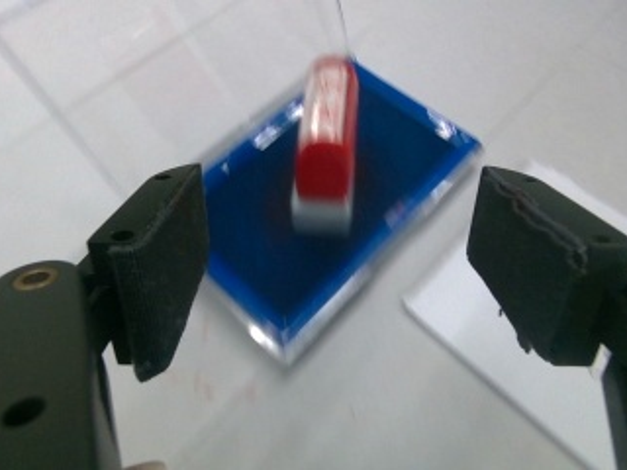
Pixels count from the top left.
What's the distance from my viewpoint to the stamp at [324, 138] (centimeters)? No need to be exact.
Answer:
Roughly 15 centimeters from the viewpoint.
Is the camera closer to pixel [514, 341] than to pixel [539, 104]?
Answer:
Yes
Find the depth of pixel [486, 116]. I need it in centimeters. No need to be exact.
Answer:
It's 23 centimeters away.
At what distance from the camera does pixel [91, 141] appear (centimeters)? No need to be exact.
Answer:
Maybe 22 centimeters.
From pixel [467, 226], how far is the stamp at [324, 138] (centimeters)? No need to be exact.
Answer:
My estimate is 9 centimeters.
